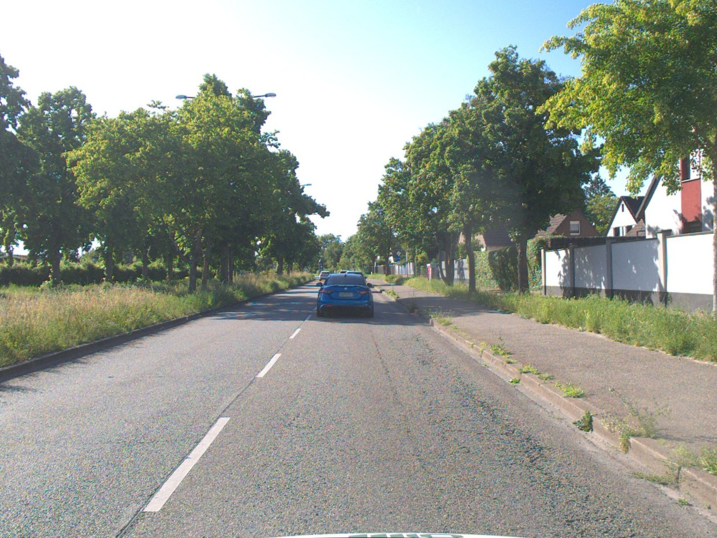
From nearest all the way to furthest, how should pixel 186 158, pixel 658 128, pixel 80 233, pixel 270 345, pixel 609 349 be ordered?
pixel 658 128
pixel 609 349
pixel 270 345
pixel 186 158
pixel 80 233

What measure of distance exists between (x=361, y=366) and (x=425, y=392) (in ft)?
8.80

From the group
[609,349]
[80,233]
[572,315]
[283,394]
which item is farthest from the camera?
[80,233]

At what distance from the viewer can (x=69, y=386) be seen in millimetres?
10105

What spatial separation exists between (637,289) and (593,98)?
504 inches

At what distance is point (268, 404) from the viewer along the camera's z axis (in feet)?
27.9

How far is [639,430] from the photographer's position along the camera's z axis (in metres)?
6.60

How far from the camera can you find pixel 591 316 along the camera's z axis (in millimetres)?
15280

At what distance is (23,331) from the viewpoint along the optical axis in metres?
12.5

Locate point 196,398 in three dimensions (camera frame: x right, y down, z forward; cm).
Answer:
(-202, 154, 906)

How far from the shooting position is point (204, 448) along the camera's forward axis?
647 centimetres

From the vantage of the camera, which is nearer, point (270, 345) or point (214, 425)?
point (214, 425)

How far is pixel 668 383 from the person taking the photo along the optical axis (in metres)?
8.75

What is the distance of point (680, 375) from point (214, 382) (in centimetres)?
626

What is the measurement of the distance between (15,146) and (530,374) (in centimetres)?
4246

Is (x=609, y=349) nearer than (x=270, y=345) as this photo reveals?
Yes

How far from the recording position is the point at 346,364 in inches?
486

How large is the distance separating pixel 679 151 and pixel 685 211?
17365 millimetres

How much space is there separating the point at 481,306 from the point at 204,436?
69.4ft

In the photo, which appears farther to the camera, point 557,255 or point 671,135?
point 557,255

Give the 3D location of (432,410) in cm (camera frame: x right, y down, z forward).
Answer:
(86, 156, 837)

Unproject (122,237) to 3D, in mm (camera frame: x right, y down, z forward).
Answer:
(-20649, -2639, 63607)

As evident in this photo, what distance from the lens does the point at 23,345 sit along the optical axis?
12.5m
